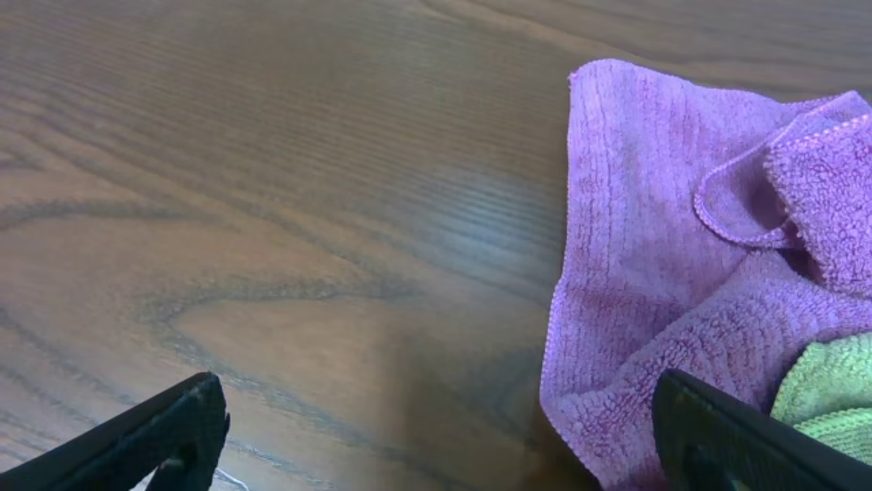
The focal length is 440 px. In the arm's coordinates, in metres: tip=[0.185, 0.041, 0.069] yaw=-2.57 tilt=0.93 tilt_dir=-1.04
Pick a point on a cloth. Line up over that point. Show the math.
Cloth: pixel (718, 175)
Where the gripper would land: (420, 441)
Offset right in the picture ≈ 0.146 m
Offset up in the picture ≈ 0.121 m
Picture right, in the arm's axes = (cos(yaw), sin(yaw)) = (cos(-2.57), sin(-2.57)) = (-0.841, -0.541)
Picture up, in the arm's axes = (-sin(yaw), cos(yaw)) = (0.541, -0.841)
Move = offset right · picture right + offset up · picture up = 0.146 · (-0.841, -0.541) + 0.121 · (0.541, -0.841) = (-0.057, -0.181) m
New position = tip + move = (0.185, 0.041) + (-0.057, -0.181) = (0.128, -0.140) m
Distance to move = √((-0.057)² + (-0.181)²) = 0.190 m
Lined up already (within 0.02 m)? 0.190 ≥ 0.02, so no
